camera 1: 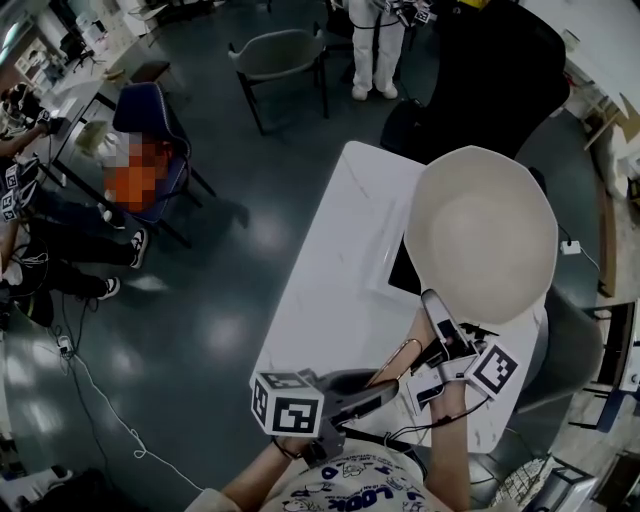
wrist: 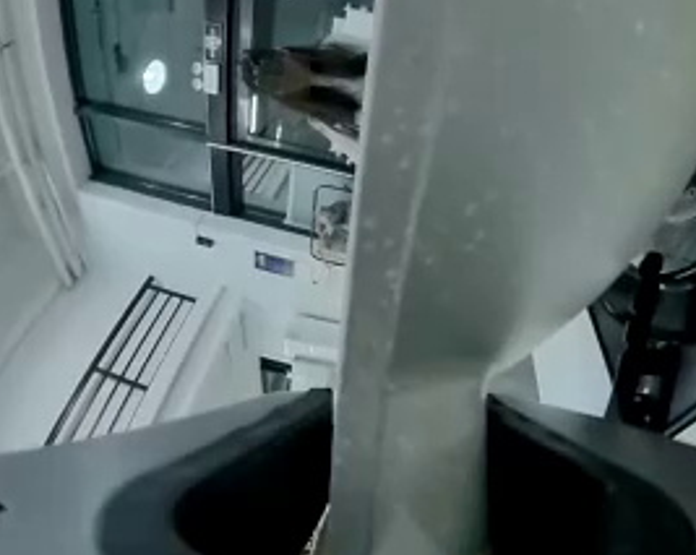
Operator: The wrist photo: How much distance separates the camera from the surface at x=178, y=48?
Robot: 3.0 meters
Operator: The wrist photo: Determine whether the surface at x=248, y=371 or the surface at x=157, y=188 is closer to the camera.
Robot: the surface at x=157, y=188
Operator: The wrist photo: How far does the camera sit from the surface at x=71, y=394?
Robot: 3.8 meters
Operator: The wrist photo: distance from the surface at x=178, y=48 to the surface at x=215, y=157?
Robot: 1.1 meters
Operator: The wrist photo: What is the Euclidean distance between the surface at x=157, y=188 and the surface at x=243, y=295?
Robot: 1.6 meters
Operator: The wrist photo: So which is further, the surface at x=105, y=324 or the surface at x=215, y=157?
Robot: the surface at x=105, y=324
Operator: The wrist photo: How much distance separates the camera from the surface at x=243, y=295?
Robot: 4.8 meters
